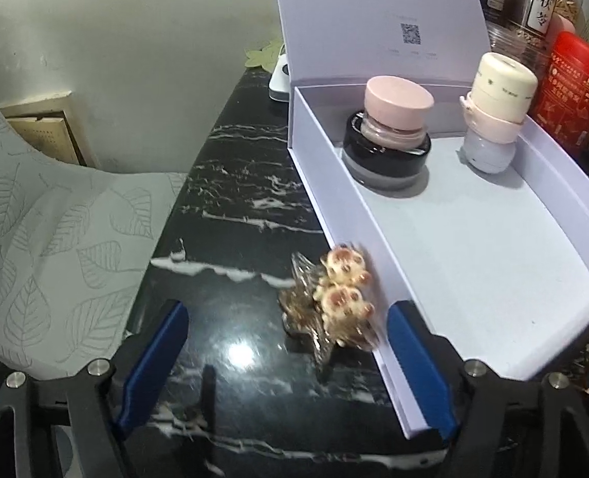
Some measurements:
**Which is farther away in this picture, the point at (387, 83) or the point at (521, 188)?**
It's the point at (521, 188).

**Work out how far the point at (147, 183) is from the camera's viewpoint.**
607 mm or so.

**Estimate the distance from the camera to the point at (408, 403).**
Its depth is about 130 mm.

